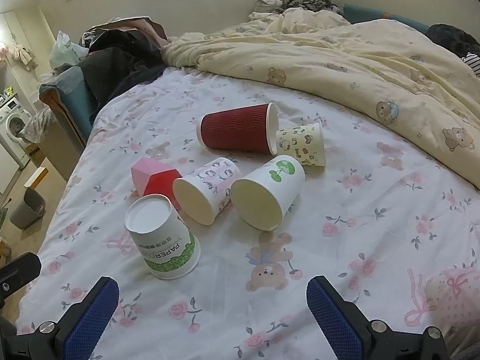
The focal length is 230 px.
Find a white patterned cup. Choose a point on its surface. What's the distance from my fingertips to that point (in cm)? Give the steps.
Where the fingertips would meet: pixel (214, 276), depth ≈ 12.9 cm
White patterned cup: pixel (209, 189), depth ≈ 26.2 cm
Ahead = object depth - fingertip depth = 26.2 - 12.9 = 13.3 cm
Right of the fingertips ≈ -0.5 cm
Down from the fingertips ≈ -6.4 cm
Distance = √(ahead² + right² + down²) = √(13.3² + (-0.5)² + (-6.4)²) = 14.8 cm
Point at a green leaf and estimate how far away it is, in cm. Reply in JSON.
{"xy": [268, 196], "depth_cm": 22.9}
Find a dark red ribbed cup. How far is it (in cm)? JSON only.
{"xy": [238, 131], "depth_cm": 33.5}
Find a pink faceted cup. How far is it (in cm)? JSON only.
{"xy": [155, 180], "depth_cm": 28.6}
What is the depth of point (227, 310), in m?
0.217
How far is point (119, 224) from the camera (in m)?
0.329
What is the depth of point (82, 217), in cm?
35.1
